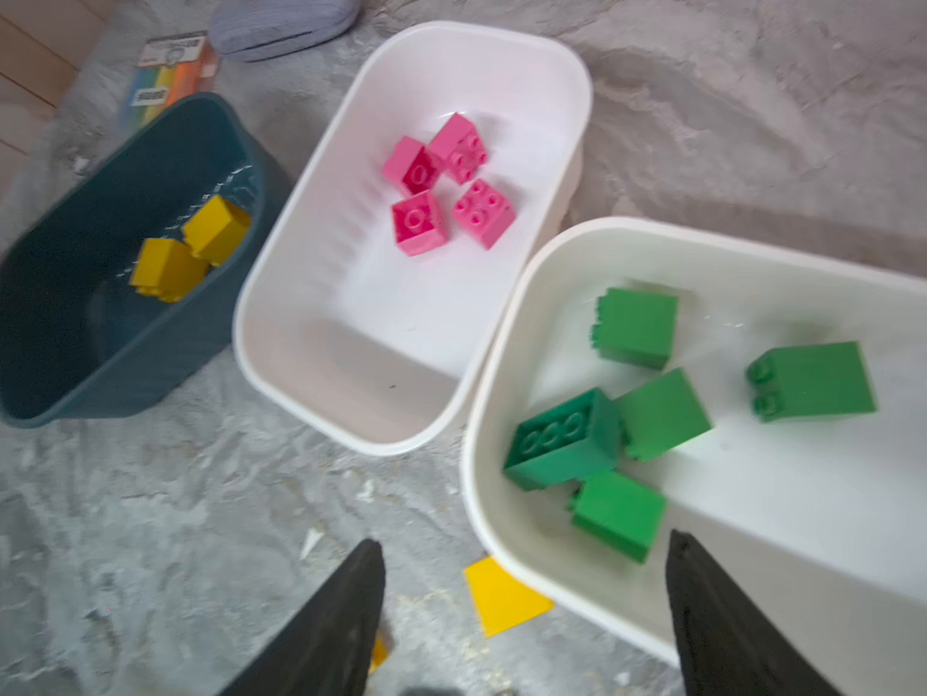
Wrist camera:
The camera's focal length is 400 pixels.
Does `assert z(the yellow brick at (214,231)) <= z(the glossy hollow-bottomed green brick at (807,380))` pass, with z the distance along the camera's optical axis?
Answer: No.
Pulled directly away from the camera, would the yellow brick at (214,231) lead the way ahead of the glossy hollow-bottomed green brick at (807,380)?
Answer: Yes.
After a horizontal flip of the image, would the glossy hollow-bottomed green brick at (807,380) sit on the right side of the yellow brick at (214,231)?
Answer: No.
If the image were flipped so that left becomes right, which side of the glossy hollow-bottomed green brick at (807,380) would the yellow brick at (214,231) be on, right or left?
Answer: Right.
